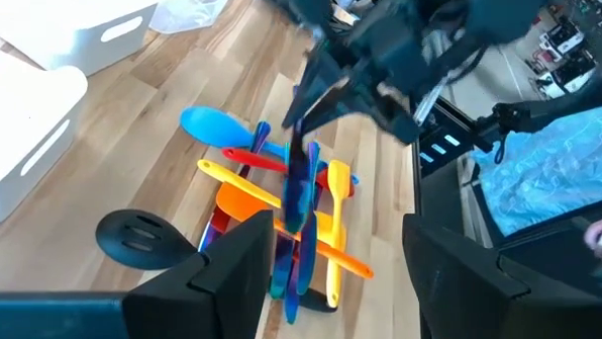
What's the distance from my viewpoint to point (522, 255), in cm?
201.6
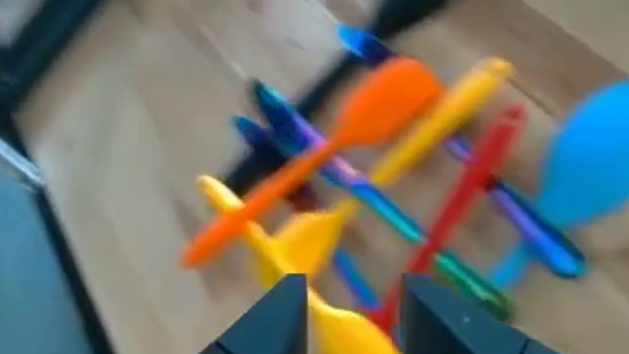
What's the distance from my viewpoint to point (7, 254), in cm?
200.4
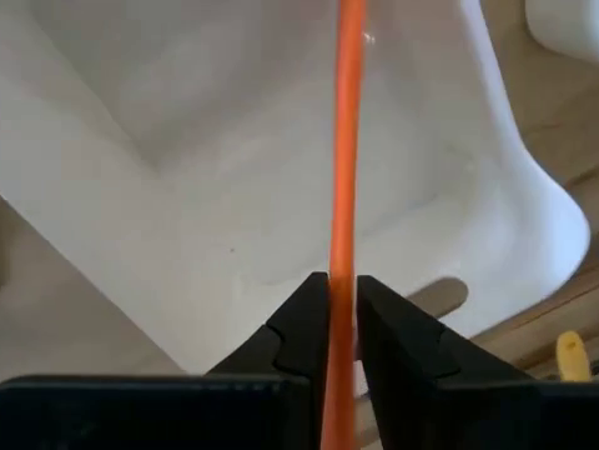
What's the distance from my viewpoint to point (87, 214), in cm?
13.0
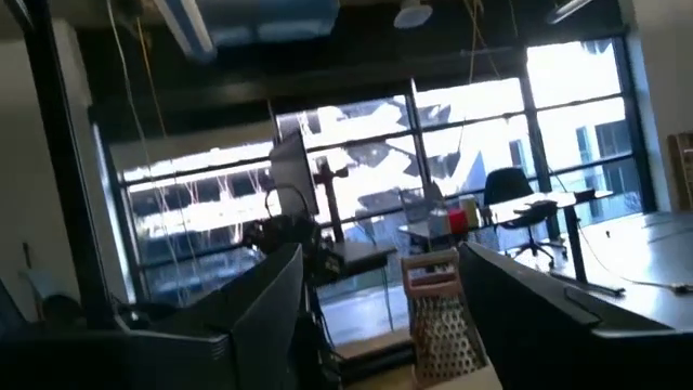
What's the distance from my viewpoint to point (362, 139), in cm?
405.1
